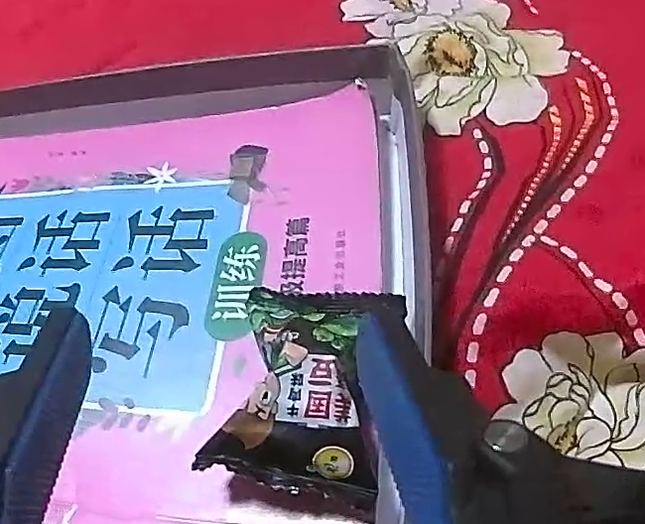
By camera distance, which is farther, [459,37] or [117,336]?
[459,37]

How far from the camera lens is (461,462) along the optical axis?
8.1 cm

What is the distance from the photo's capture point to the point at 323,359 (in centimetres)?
16.7

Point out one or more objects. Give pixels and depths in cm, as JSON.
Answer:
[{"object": "dark green snack packet", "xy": [313, 391], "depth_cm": 16.5}]

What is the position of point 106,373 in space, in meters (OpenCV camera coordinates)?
(-0.077, 0.043, 0.211)

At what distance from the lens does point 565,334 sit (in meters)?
0.192

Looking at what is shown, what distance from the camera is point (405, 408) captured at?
9.5cm

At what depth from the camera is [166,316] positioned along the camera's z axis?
22.6cm

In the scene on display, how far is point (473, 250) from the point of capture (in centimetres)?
21.2

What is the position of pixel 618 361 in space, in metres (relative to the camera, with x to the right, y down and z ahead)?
(0.103, 0.038, 0.194)

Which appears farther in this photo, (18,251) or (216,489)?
(18,251)

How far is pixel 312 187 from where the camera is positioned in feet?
0.843

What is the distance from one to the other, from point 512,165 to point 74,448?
0.197 meters

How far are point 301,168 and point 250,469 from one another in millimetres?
141

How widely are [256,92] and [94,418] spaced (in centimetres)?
17.5

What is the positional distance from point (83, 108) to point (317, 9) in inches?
6.40

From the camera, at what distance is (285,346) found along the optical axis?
170mm

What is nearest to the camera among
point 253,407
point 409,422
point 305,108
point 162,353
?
point 409,422
